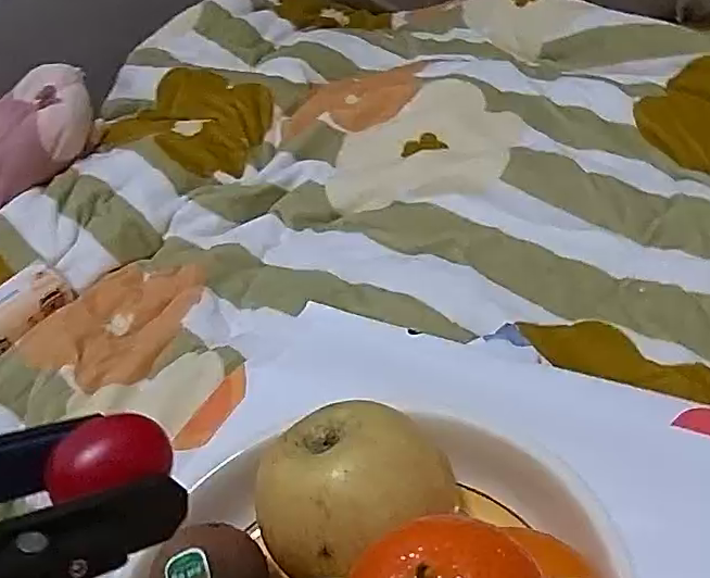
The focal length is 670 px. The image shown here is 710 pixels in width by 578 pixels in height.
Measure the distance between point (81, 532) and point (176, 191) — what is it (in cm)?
84.0

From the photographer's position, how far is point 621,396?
0.29 meters

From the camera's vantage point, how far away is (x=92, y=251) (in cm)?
87.0

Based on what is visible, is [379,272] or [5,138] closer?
[379,272]

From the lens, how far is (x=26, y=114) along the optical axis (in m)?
0.90

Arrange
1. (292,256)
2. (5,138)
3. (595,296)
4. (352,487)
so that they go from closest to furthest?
(352,487), (595,296), (292,256), (5,138)

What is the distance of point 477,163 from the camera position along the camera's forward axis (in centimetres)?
75.7

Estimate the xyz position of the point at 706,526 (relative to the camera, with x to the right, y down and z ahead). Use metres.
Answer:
(0.132, 0.085, 0.214)

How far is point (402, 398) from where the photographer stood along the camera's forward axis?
1.037ft

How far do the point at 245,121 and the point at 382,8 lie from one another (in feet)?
1.88

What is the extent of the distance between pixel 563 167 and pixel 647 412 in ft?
1.59

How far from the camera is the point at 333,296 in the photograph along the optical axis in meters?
0.70

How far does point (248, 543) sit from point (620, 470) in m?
0.15

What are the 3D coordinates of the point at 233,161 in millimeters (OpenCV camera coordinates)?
(-179, -192, 966)

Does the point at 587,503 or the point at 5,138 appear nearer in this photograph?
the point at 587,503

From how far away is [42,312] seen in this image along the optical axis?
78.2 cm

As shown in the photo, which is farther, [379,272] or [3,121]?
[3,121]

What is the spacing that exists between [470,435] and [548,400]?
67 millimetres

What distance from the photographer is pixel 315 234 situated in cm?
80.1

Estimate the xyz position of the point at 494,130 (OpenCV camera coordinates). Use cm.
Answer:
(16.7, -20.1, 80.7)

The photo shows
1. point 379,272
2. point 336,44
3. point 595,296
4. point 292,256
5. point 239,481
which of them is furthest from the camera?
point 336,44

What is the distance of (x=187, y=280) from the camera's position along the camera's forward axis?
2.640 ft

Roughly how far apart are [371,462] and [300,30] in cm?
117.3
